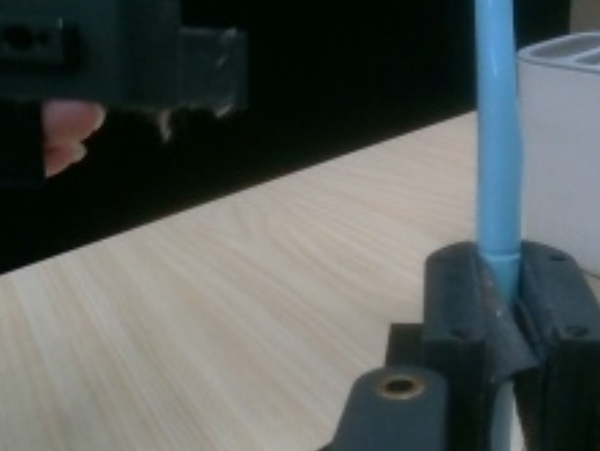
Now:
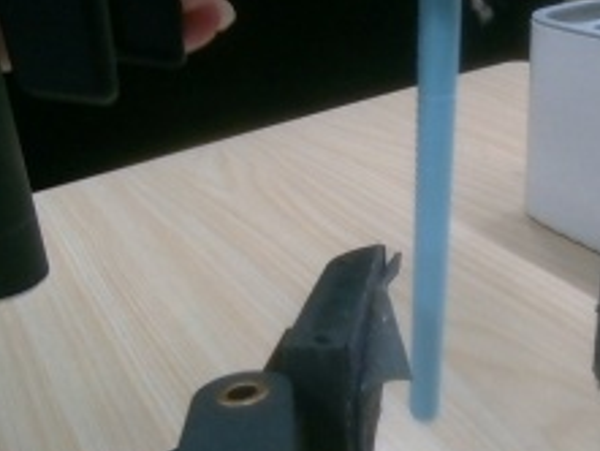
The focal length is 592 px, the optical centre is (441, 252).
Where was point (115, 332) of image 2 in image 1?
[134, 380]
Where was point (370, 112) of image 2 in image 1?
[377, 157]
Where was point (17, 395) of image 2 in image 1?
[43, 444]
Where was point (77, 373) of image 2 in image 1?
[98, 421]
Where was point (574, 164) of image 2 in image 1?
[568, 192]
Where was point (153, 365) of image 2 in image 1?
[169, 409]
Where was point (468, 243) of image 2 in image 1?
hidden
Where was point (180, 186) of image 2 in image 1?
[197, 238]
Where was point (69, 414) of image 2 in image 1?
out of view
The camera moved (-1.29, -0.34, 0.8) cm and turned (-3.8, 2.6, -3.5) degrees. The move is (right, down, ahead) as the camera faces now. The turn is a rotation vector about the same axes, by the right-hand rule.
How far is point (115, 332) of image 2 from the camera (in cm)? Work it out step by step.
In image 1: (134, 380)
Lens distortion: small
With the camera's turn undone = (134, 380) rotated by (3.8, -2.6, 3.5) degrees = (97, 322)
Parallax in x = 97 - 115 = -18 px
Pixels from centre = 97 - 441 = -344 px
Depth = (focal length × move right - pixels from centre × move ahead) / parallax = (592 × (-1.29) - (-344) × 0.8) / (-18) = (-763.68 - (-275.2)) / (-18) = -488.48 / (-18) = 27.1 cm
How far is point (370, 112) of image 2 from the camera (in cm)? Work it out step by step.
In image 1: (377, 157)
Lens distortion: small
With the camera's turn undone = (377, 157) rotated by (3.8, -2.6, 3.5) degrees = (356, 111)
Parallax in x = 356 - 370 = -14 px
Pixels from centre = 356 - 441 = -85 px
Depth = (focal length × move right - pixels from centre × move ahead) / parallax = (592 × (-1.29) - (-85) × 0.8) / (-14) = (-763.68 - (-68)) / (-14) = -695.68 / (-14) = 49.7 cm
